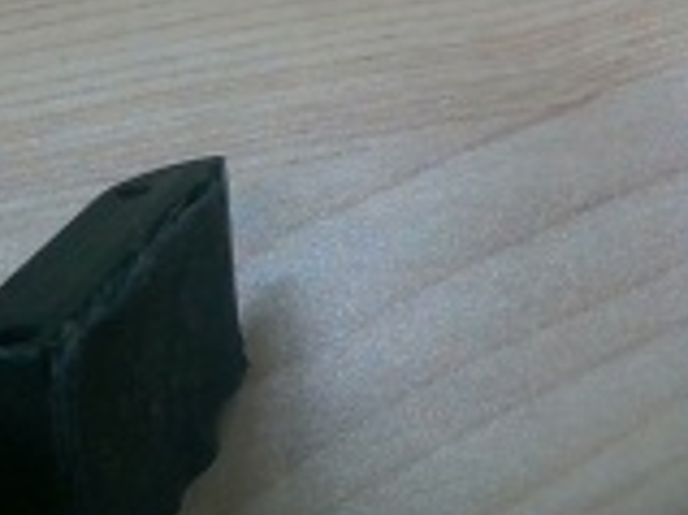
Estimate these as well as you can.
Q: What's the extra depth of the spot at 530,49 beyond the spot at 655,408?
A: About 0.8 inches
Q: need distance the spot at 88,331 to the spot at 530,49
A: About 2.9 inches
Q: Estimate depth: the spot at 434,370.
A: About 4.0 inches
